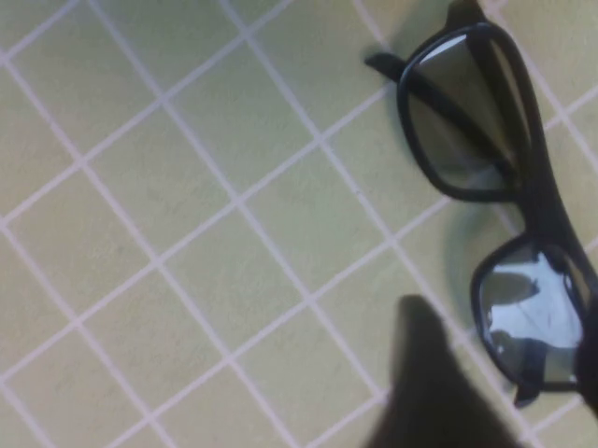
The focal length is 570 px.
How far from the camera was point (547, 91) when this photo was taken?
0.751 ft

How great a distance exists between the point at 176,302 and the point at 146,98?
0.08m

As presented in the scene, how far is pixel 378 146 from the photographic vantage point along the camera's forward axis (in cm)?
23.2

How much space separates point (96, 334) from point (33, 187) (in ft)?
0.22

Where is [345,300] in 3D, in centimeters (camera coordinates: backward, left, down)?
(-23.7, -2.0, 2.7)

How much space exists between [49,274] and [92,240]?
0.02 m

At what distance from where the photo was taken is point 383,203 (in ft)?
0.77

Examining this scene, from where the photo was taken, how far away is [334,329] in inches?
9.35

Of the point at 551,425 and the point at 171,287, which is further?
the point at 171,287

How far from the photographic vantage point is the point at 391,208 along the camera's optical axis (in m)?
0.23

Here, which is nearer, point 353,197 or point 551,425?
point 551,425

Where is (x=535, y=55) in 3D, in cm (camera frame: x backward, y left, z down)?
(-22.8, -9.5, -7.2)

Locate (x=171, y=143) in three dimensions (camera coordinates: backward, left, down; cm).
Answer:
(-23.2, 5.1, -3.8)

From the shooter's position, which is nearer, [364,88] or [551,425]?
[551,425]

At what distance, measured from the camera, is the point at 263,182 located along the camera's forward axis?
0.764 ft

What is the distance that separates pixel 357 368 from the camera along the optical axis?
0.784 feet

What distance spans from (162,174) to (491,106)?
0.446 ft

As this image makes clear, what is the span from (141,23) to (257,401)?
0.16 meters

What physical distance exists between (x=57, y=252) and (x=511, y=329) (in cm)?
18.8

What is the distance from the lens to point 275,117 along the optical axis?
231mm

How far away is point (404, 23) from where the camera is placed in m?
0.23
